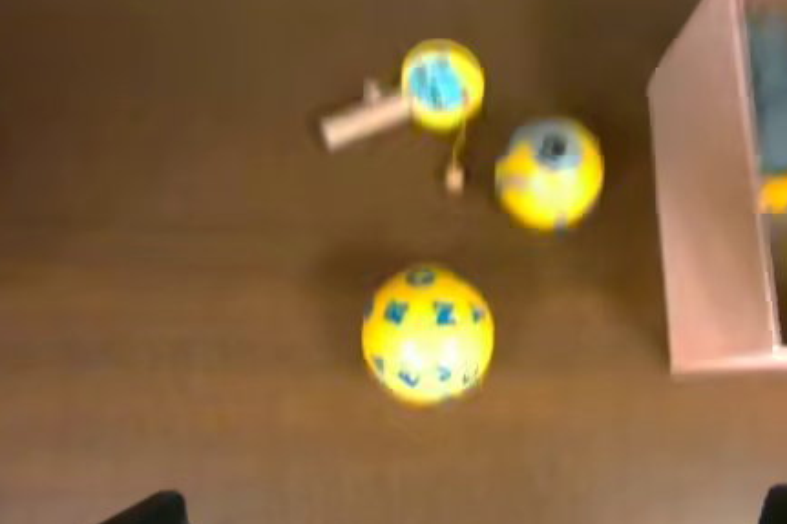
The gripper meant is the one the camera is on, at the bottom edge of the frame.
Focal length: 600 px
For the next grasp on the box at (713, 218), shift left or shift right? right
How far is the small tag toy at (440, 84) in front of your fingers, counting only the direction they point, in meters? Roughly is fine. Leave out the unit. 0.30
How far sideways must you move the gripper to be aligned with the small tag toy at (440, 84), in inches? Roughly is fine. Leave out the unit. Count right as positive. -1
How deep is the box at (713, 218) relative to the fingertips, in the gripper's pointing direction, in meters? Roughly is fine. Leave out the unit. 0.21
